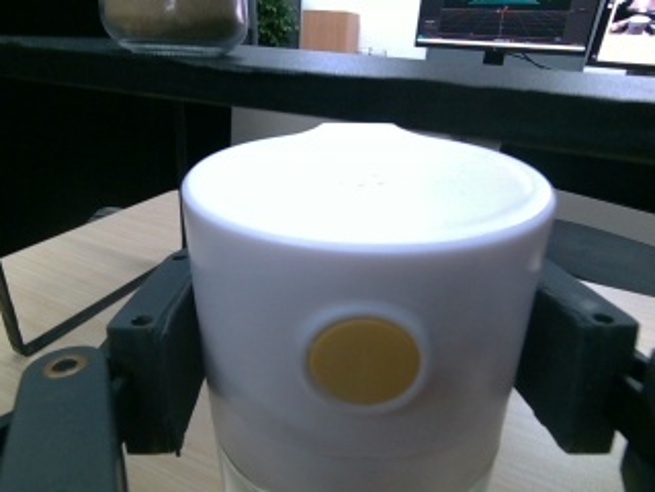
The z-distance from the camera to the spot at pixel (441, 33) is 67.6 in.
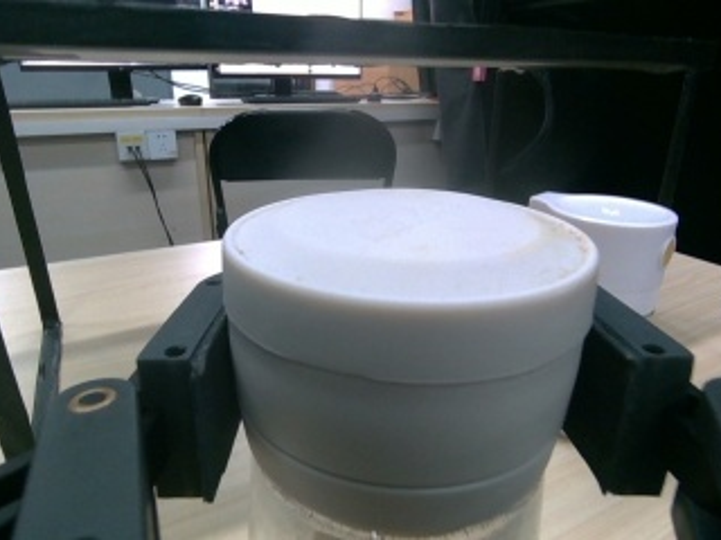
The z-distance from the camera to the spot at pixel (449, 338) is 2.2 in.
